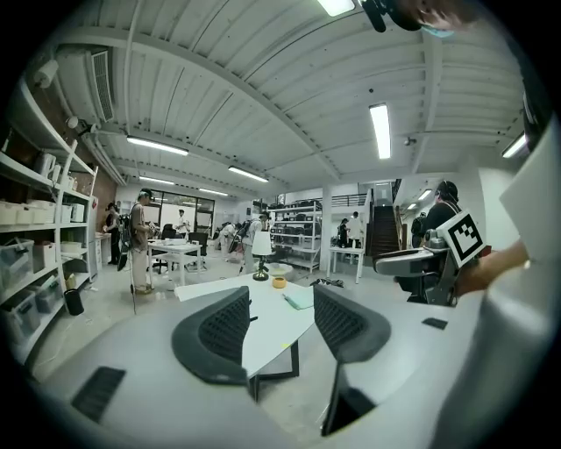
Prompt: distance from the table at (273, 337) to pixel (223, 275)? [metres] Roughly is fine.
Response: 2.8

Prompt: What's the camera depth reading for the table at (273, 337)? [metres] Roughly is fine.
Response: 0.4

Prompt: Using depth, how far is pixel (353, 118) from the pouch at (299, 297)? [metres] Roughly is fine.
Response: 2.4

Prompt: What depth would a depth sensor at the camera report for pixel (223, 275)? [metres] Roughly is fine.
Response: 2.8

Prompt: In three-dimensional space, how far apart are pixel (209, 131) and pixel (325, 113)? [metres] Roughly is fine.
Response: 2.0

Prompt: Camera-wise, the pouch at (299, 297) or pixel (166, 281), which is closer?
Response: pouch at (299, 297)

Prompt: How far is pixel (325, 113) from where the picture was taken? [metres] Roughly is fine.
Response: 1.5

Prompt: How far into the scene is pixel (209, 131), counting from the camera? [metres] Roughly is fine.
Response: 2.0

